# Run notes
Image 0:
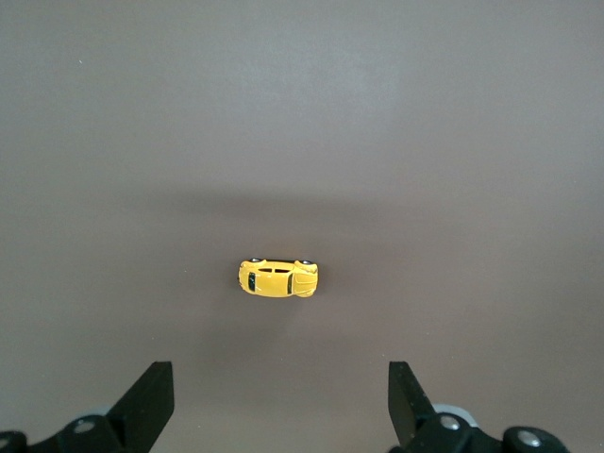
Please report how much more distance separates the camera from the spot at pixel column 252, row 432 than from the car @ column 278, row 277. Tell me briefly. Approximately 0.106 m.
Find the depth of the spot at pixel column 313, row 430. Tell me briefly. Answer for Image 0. It's roughly 0.576 m from the lens.
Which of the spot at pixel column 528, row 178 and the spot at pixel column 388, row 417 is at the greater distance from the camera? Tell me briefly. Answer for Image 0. That's the spot at pixel column 388, row 417.
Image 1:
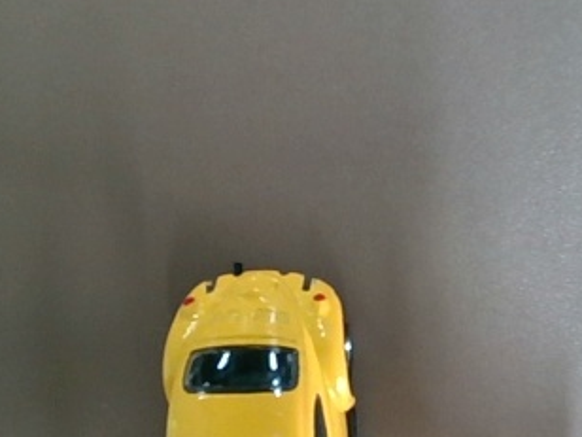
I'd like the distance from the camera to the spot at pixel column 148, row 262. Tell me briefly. It's about 0.201 m away.
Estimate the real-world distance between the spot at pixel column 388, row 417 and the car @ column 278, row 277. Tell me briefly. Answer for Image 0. ~0.306 m
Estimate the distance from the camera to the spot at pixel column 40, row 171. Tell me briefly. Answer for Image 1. Around 0.205 m.
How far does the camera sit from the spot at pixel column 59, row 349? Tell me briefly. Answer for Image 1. I'd estimate 0.205 m.
